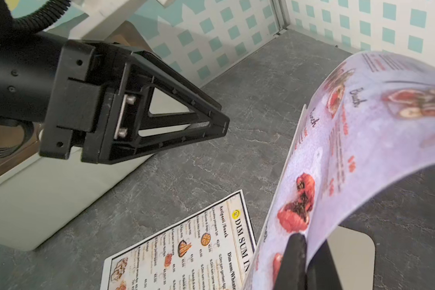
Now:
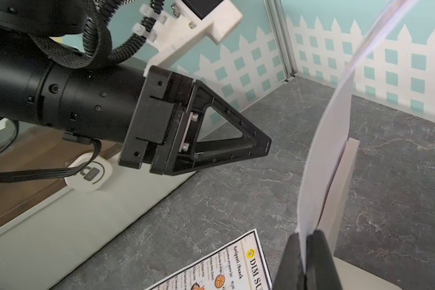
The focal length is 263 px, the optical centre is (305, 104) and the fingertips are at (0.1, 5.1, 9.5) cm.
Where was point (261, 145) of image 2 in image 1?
[217, 125]
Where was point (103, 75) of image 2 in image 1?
[13, 49]
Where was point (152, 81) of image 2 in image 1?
[69, 60]
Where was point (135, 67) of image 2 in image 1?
[61, 36]
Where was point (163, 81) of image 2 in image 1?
[83, 59]
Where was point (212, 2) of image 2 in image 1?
out of view
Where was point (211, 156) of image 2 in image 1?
[158, 140]
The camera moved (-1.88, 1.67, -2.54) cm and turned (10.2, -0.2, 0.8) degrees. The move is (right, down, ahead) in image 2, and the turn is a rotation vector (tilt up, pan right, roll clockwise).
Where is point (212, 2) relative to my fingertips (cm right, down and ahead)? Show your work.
In image 1: out of view, so can't triangulate
Estimated depth ≈ 21.9 cm
Right of the camera ≈ -7.8 cm
Down from the camera ≈ -7.9 cm
From the fingertips = (right, down, depth) - fingertips = (-7.8, -7.9, 21.9) - (0.1, 5.1, 9.5) = (-7.9, -13.0, 12.4) cm
Is that point where the fingertips would close? no
